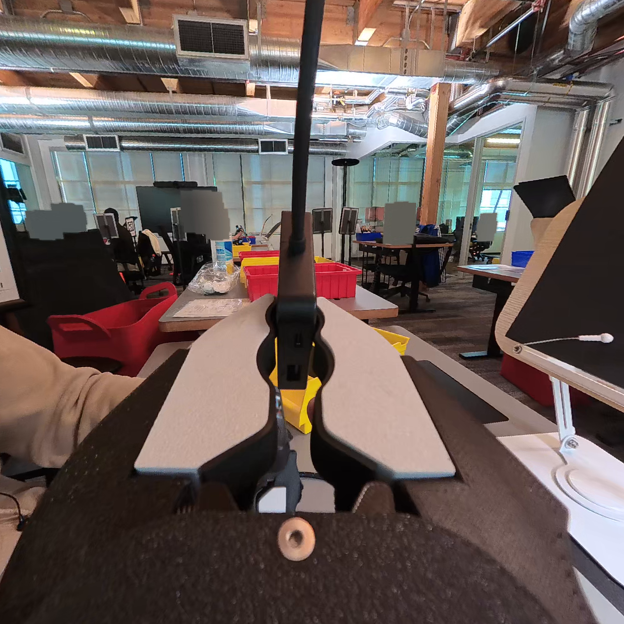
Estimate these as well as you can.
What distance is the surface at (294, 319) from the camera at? 0.11 m from the camera.
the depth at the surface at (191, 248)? 3.38 m, roughly.
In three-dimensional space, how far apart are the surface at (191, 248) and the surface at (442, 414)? Best guess: 3.64 m.
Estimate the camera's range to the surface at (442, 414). Close to 0.08 m.
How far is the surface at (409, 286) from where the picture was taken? Looks like 4.74 m.
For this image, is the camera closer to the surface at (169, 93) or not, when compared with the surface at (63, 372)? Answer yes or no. no
